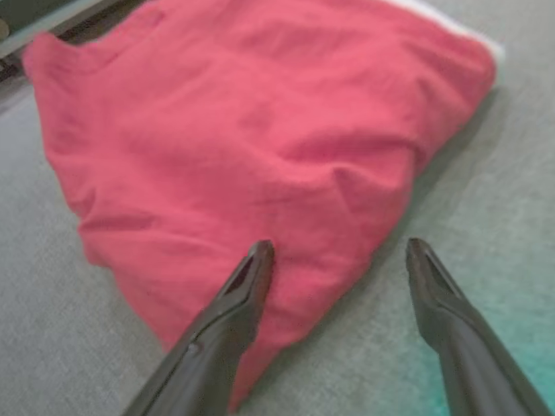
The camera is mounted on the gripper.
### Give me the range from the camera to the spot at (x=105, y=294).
15.7 centimetres

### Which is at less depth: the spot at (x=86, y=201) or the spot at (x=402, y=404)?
the spot at (x=402, y=404)

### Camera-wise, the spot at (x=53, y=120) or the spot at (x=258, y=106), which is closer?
the spot at (x=258, y=106)

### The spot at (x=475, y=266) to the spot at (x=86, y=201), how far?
13.0 centimetres

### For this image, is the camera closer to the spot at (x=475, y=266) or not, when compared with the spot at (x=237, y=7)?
yep

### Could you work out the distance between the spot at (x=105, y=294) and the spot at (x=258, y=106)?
10.7 centimetres

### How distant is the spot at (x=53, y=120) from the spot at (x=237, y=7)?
8.9 centimetres

